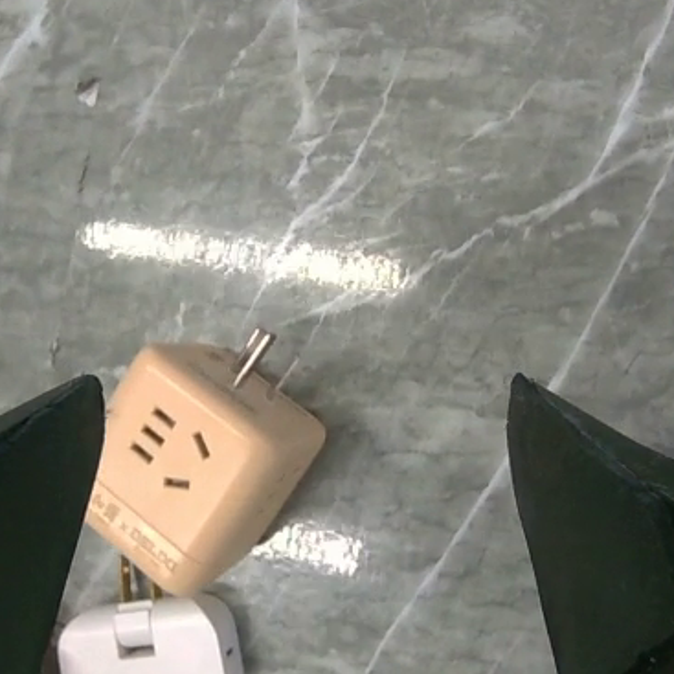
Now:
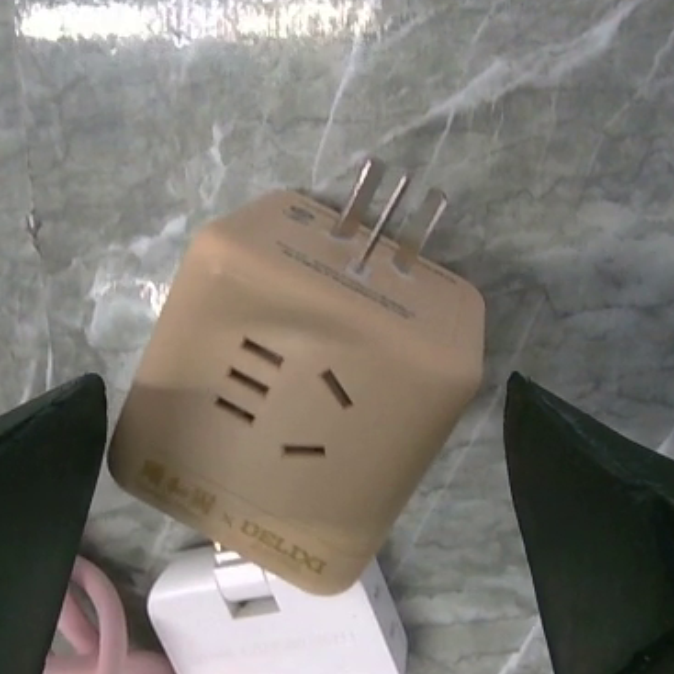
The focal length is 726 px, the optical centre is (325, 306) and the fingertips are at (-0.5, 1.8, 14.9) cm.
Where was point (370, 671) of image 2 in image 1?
out of view
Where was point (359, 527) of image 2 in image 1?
[203, 546]
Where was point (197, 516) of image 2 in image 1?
[106, 524]
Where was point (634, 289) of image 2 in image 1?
[425, 441]
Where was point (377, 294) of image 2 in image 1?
[239, 398]
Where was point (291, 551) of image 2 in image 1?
[157, 554]
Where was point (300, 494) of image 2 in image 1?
[169, 514]
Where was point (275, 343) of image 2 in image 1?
[172, 412]
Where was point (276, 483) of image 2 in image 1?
[157, 504]
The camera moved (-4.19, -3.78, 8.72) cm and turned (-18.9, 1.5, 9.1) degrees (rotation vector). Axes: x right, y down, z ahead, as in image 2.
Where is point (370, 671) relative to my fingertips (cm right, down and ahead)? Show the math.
Match in image 1: out of view, so can't triangulate
Depth ≈ 19.1 cm
Right of the camera = (x - centre x) * depth / focal length = (370 - 325) * 19.1 / 726 = 1.2 cm
Down from the camera = (y - centre y) * depth / focal length = (671 - 306) * 19.1 / 726 = 9.6 cm
Offset = (right, down, depth) - fingertips = (1.2, 9.6, 19.1) - (-0.5, 1.8, 14.9) = (1.7, 7.8, 4.2) cm
Between the fingers? no
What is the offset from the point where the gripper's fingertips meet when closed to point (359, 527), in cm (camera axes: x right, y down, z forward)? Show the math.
Match in image 1: (203, 546)
Lens distortion: small
With the camera's turn undone = (203, 546) rotated by (18.9, -1.5, -9.1) degrees = (210, 316)
Parallax in y = 316 - 527 = -211 px
Pixels from centre = 316 - 306 = 10 px
Depth = (focal length * move down - pixels from centre * move ahead) / parallax = (726 * (-3.78) - 10 * 8.72) / (-211) = (-2744.28 - 87.2) / (-211) = -2831.48 / (-211) = 13.4 cm
Right of the camera = (x - centre x) * depth / focal length = (359 - 325) * 13.4 / 726 = 0.6 cm
Down from the camera = (y - centre y) * depth / focal length = (527 - 306) * 13.4 / 726 = 4.1 cm
Offset = (right, down, depth) - fingertips = (0.6, 4.1, 13.4) - (-0.5, 1.8, 14.9) = (1.1, 2.3, -1.5) cm
Between the fingers? maybe
